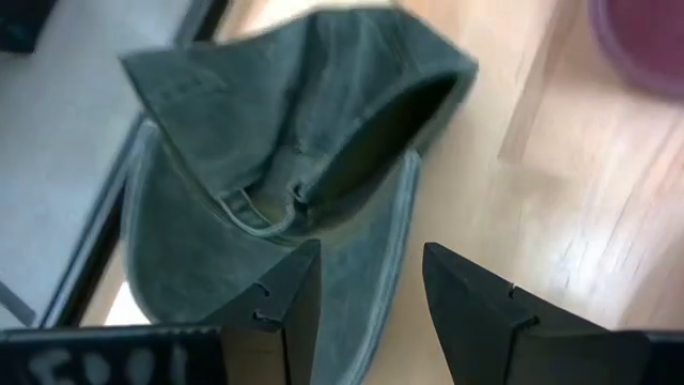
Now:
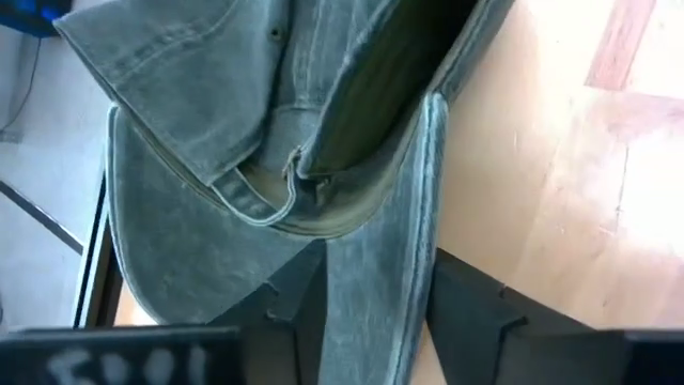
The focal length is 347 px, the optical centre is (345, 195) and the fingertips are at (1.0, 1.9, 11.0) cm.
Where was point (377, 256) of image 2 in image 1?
[360, 260]
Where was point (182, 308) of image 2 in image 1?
[171, 305]
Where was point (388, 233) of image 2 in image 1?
[371, 243]
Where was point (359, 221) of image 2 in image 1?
[346, 234]
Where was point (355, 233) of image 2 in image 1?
[341, 243]
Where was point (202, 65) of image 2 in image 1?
[228, 107]
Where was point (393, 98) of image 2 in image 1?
[378, 152]
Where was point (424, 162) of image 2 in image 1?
[405, 192]
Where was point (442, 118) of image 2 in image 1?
[418, 166]
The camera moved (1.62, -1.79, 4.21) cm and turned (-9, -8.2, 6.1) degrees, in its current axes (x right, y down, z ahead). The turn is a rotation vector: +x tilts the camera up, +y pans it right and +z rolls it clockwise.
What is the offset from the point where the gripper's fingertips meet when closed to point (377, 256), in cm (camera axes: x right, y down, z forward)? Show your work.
Match in image 1: (360, 260)
Lens distortion: small
Without the rotation = (360, 260) rotated by (9, 8.2, -6.1) degrees = (414, 201)
Disparity in y = 201 - 256 = -55 px
Pixels from centre = 201 - 195 = 6 px
Depth = (focal length * move down - pixels from centre * move ahead) / disparity = (347 * (-1.79) - 6 * 4.21) / (-55) = (-621.13 - 25.26) / (-55) = -646.39 / (-55) = 11.8 cm
Right of the camera = (x - centre x) * depth / focal length = (377 - 345) * 11.8 / 347 = 1.1 cm
Down from the camera = (y - centre y) * depth / focal length = (256 - 195) * 11.8 / 347 = 2.1 cm
Offset = (right, down, depth) - fingertips = (1.1, 2.1, 11.8) - (1.0, 1.9, 11.0) = (0.1, 0.2, 0.8) cm
Between the fingers? maybe
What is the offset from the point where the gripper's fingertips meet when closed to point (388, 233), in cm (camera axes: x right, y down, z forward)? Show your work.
Match in image 1: (371, 243)
Lens distortion: small
Without the rotation = (371, 243) rotated by (9, 8.2, -6.1) degrees = (424, 183)
Disparity in y = 183 - 233 = -50 px
Pixels from centre = 183 - 195 = -12 px
Depth = (focal length * move down - pixels from centre * move ahead) / disparity = (347 * (-1.79) - (-12) * 4.21) / (-50) = (-621.13 - (-50.52)) / (-50) = -570.61 / (-50) = 11.4 cm
Right of the camera = (x - centre x) * depth / focal length = (388 - 345) * 11.4 / 347 = 1.4 cm
Down from the camera = (y - centre y) * depth / focal length = (233 - 195) * 11.4 / 347 = 1.2 cm
Offset = (right, down, depth) - fingertips = (1.4, 1.2, 11.4) - (1.0, 1.9, 11.0) = (0.4, -0.7, 0.4) cm
Between the fingers? maybe
